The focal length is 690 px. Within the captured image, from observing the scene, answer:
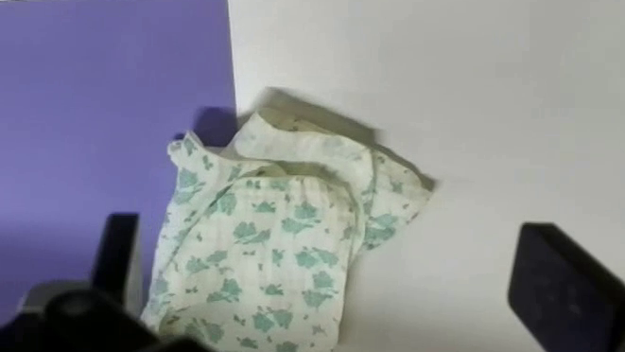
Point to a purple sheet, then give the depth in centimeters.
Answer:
[16, 105], 42.9 centimeters

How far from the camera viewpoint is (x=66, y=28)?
1.352 feet

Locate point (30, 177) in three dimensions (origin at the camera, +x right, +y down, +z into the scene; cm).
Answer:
(-19.1, 0.1, 44.8)

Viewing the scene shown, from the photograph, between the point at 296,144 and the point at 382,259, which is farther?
the point at 382,259

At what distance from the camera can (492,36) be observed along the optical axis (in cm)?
42.5

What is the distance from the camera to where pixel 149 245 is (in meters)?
0.469

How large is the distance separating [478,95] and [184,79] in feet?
0.585

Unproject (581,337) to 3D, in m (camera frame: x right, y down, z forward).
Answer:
(0.050, 0.031, 0.143)

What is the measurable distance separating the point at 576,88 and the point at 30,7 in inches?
13.04

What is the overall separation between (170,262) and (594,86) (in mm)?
274

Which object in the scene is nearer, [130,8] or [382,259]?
[130,8]

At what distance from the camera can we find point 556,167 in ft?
1.498

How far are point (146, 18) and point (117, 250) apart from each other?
30.6cm

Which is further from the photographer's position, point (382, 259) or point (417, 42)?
point (382, 259)

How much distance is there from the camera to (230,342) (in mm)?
466

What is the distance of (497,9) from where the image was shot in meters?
0.419

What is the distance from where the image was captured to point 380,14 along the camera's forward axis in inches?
16.41

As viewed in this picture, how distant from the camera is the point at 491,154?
452 mm
